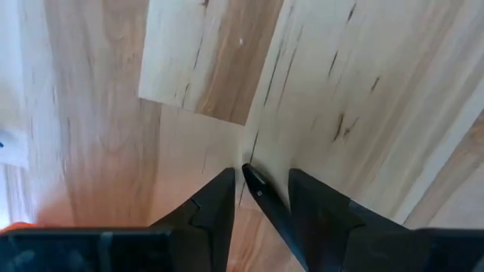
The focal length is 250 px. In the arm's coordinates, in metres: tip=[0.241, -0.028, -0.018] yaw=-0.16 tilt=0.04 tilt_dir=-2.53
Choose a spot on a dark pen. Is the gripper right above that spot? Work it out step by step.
Dark pen: pixel (264, 205)
Going straight down, the gripper lands at: (266, 180)
Error right in the image ~ -0.001 m
Error up in the image ~ -0.013 m
Image right, in the arm's axes = (cos(yaw), sin(yaw)) = (cos(-0.16), sin(-0.16)) = (0.987, -0.159)
Image up, in the arm's axes = (-sin(yaw), cos(yaw)) = (0.159, 0.987)
Move = error right * image right + error up * image up = -0.001 * (0.987, -0.159) + (-0.013) * (0.159, 0.987) = (-0.003, -0.013) m
Goal = tip + move = (0.241, -0.028) + (-0.003, -0.013) = (0.238, -0.041) m
Length of the move = sqrt((-0.003)**2 + (-0.013)**2) = 0.013 m
Lined up (within 0.02 m)? 0.013 < 0.02, so yes
